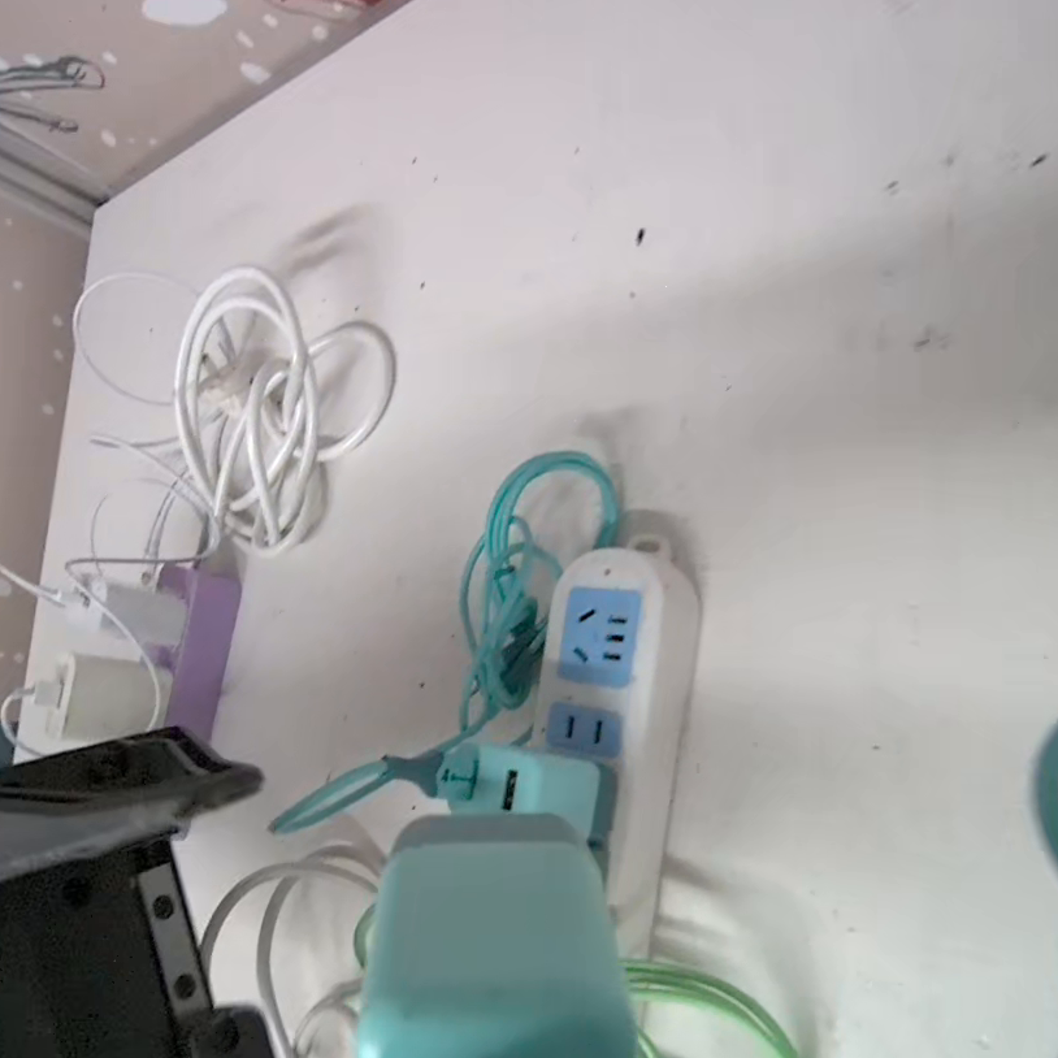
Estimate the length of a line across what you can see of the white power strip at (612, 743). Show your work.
Real span: about 5.4 cm
Endpoints: (535, 731), (677, 753)
Span in pixels = sqrt((677 - 535)^2 + (753 - 731)^2) = 144 px
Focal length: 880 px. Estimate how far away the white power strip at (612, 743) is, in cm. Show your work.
Distance = focal length * real span / span in pixels = 880 * 5.4 / 144 = 33.0 cm
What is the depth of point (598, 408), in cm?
37.5
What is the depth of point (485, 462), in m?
0.415
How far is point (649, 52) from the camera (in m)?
0.379
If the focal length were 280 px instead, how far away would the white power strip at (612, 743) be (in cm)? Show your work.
Distance = focal length * real span / span in pixels = 280 * 5.4 / 144 = 10.5 cm
